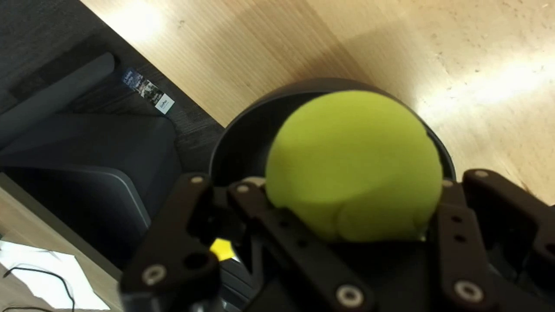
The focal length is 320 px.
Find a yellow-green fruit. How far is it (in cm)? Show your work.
Pixel: (353, 166)
Edge pixels: (266, 165), (440, 165)
Span in pixels = 440 - 266 = 174 px
True span ≈ 5.9 cm
Distance from the camera = focal length × true span / span in pixels = 320 × 5.9 / 174 = 10.9 cm
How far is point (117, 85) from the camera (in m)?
1.159
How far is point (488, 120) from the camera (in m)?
0.239
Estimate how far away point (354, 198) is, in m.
0.101
